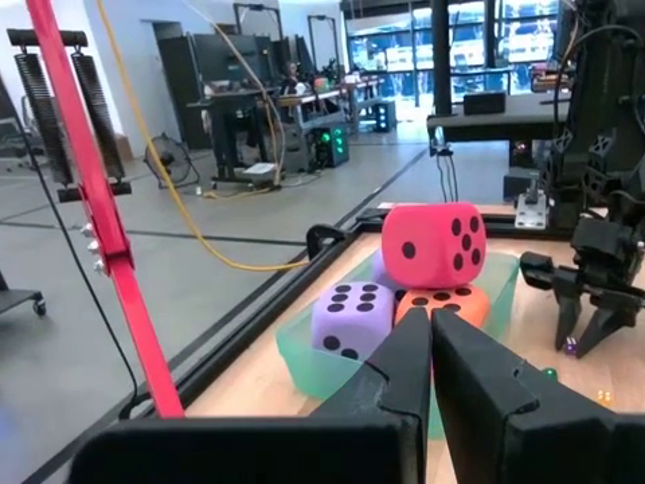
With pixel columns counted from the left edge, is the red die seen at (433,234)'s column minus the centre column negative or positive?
positive
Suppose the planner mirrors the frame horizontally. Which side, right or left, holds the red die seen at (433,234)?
left
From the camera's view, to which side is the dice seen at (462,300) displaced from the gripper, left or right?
right
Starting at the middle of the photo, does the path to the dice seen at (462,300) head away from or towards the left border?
away from
